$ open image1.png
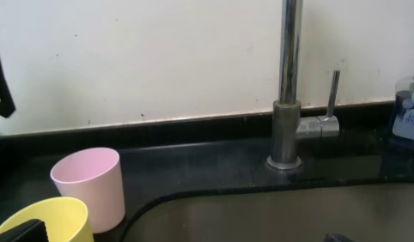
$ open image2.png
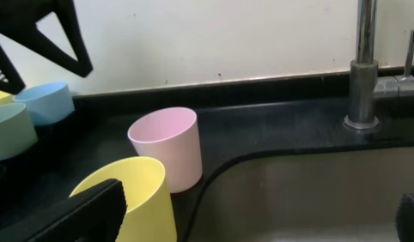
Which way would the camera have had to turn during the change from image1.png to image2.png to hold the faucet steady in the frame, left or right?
right
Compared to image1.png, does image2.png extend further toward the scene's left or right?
left
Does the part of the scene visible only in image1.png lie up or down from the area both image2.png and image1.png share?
up
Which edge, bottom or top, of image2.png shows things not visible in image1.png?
bottom
